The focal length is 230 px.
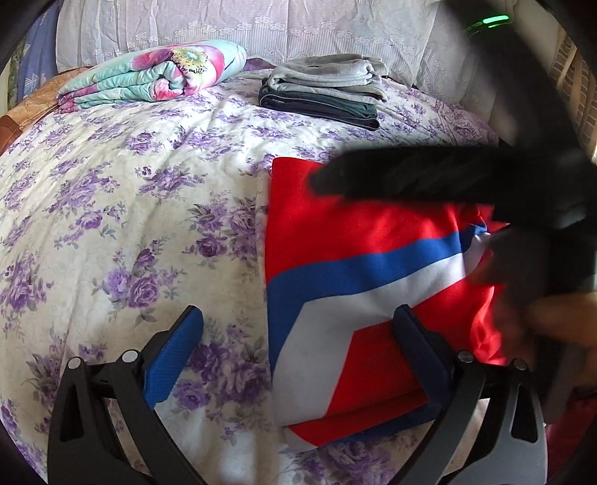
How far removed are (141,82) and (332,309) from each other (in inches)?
20.15

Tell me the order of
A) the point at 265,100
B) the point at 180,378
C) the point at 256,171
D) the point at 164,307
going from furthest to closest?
the point at 265,100
the point at 256,171
the point at 164,307
the point at 180,378

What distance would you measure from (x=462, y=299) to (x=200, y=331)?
0.485 ft

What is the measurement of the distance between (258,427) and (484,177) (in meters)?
0.124

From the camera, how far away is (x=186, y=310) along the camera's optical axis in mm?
98

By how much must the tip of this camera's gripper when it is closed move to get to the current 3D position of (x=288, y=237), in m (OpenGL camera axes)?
(-0.005, 0.039, -0.002)

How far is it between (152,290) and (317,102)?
1.410 feet

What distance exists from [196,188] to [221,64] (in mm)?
446

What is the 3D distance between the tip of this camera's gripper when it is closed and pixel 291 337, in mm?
34

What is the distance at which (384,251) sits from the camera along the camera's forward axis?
13.0cm

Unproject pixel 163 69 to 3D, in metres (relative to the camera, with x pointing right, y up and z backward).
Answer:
(-0.251, 0.330, -0.280)

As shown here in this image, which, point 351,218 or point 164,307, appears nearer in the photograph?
point 164,307

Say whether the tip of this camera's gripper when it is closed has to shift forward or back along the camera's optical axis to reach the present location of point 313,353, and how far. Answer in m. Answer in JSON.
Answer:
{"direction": "back", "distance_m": 0.039}

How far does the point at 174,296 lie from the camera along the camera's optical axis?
111 millimetres

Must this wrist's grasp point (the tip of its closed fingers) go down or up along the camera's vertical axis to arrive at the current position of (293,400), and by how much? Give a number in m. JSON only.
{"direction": "down", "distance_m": 0.029}

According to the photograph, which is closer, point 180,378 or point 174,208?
point 180,378

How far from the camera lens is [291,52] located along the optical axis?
1.876 ft

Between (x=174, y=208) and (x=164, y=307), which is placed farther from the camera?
(x=174, y=208)

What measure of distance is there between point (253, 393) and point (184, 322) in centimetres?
4.4

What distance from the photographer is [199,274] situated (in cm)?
12.5

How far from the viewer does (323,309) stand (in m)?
0.106

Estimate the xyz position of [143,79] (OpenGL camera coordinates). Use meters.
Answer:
(-0.300, 0.324, -0.285)

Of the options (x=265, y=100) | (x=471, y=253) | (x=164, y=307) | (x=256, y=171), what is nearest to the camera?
(x=164, y=307)

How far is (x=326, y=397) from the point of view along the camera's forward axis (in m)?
0.079

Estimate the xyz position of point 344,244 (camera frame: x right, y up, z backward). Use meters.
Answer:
(0.028, 0.000, -0.130)

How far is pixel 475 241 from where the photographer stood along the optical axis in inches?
5.20

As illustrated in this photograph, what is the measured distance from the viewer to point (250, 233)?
15.5cm
